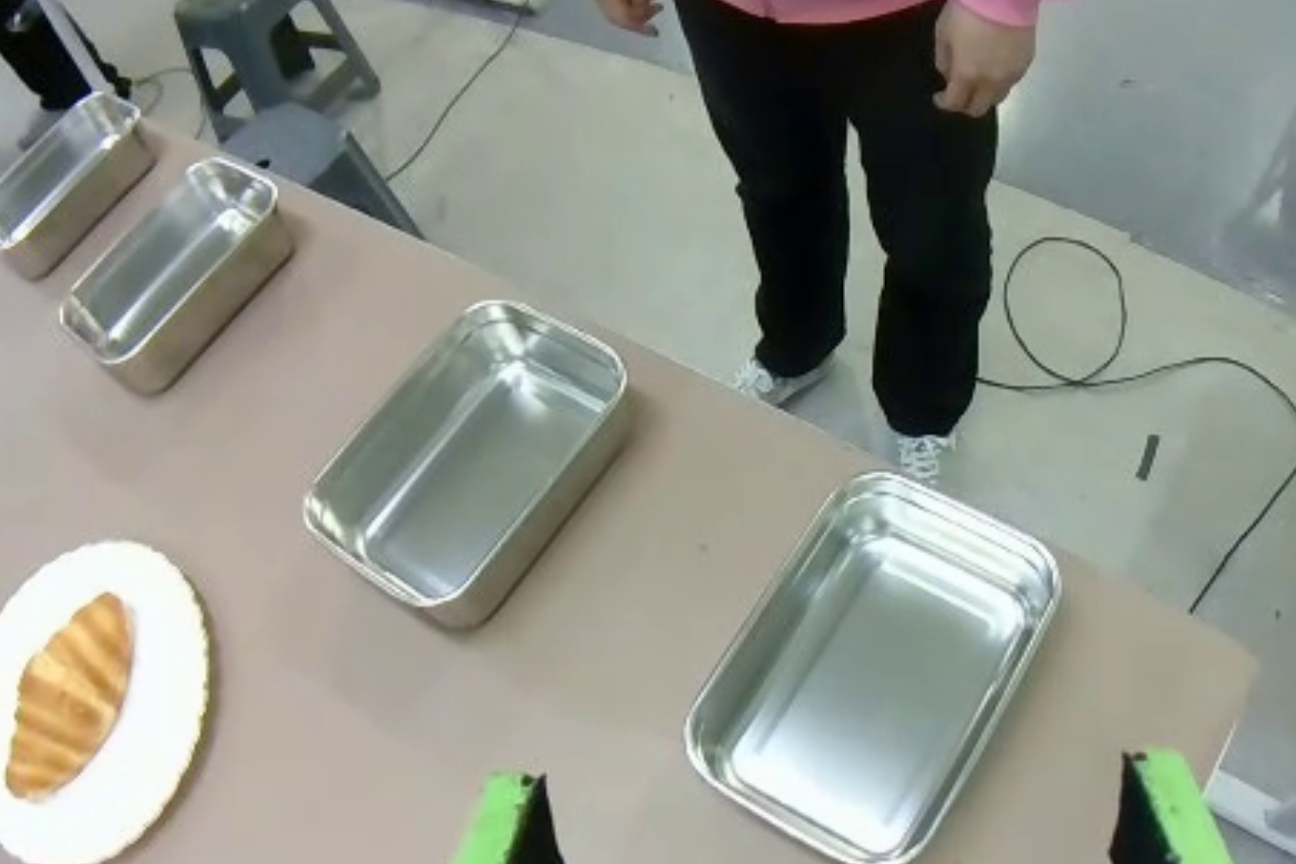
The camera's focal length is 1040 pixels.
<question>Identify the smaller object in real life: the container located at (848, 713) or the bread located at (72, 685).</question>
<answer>bread</answer>
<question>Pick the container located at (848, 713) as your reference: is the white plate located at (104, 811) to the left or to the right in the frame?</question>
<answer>left</answer>
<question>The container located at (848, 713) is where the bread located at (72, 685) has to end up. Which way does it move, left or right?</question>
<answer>right</answer>
